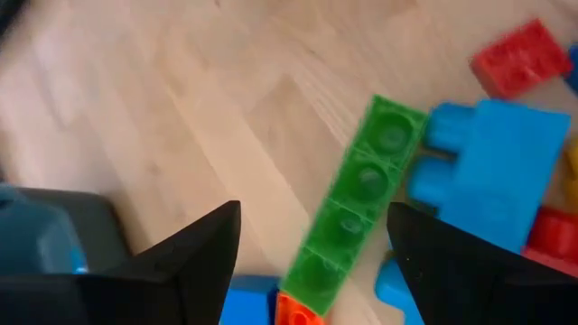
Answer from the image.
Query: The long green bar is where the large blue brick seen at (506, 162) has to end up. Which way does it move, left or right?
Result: Left.
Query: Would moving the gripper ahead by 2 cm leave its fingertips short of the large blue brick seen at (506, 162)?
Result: Yes.
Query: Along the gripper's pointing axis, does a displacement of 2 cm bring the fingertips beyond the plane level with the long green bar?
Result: No.
